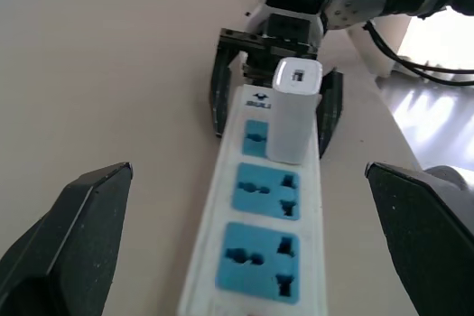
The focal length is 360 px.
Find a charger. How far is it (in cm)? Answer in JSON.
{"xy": [296, 106], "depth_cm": 17.2}
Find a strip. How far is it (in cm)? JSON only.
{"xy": [264, 265], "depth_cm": 14.6}
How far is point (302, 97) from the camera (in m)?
0.168
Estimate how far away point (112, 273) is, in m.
0.085
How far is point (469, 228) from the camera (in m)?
0.065
